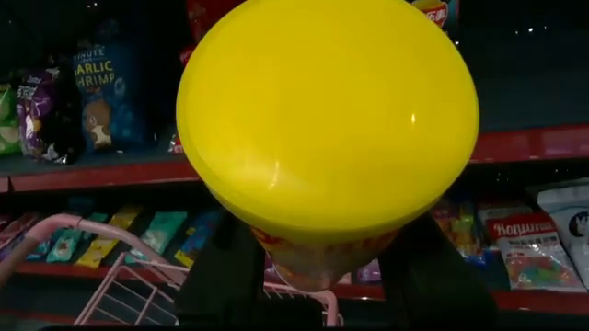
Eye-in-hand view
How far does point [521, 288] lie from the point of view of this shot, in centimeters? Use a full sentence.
The z-distance from the camera to point [521, 288] is 61.2 cm.
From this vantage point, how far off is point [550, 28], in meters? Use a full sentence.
Looking through the camera, point [550, 28] is about 0.558 m away.
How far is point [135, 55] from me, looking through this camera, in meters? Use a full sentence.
Point [135, 55] is at a depth of 0.691 m.
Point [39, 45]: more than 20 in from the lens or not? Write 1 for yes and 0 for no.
1
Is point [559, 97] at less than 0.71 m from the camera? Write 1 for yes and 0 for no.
1
